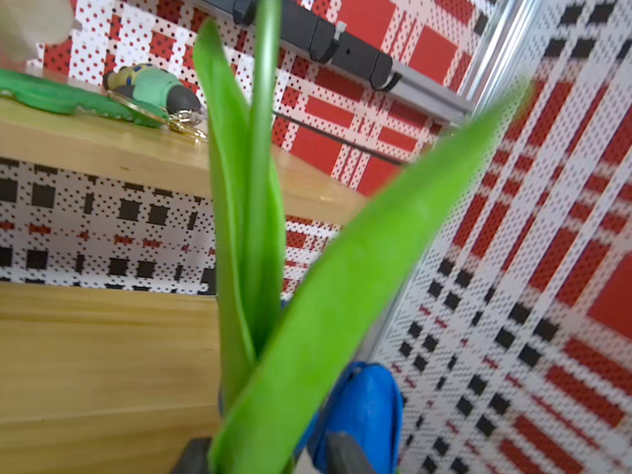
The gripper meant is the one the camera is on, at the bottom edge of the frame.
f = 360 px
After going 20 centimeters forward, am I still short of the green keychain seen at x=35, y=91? No.
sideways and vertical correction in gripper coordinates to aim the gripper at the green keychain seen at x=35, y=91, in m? 0.087 meters to the left, 0.077 meters up.
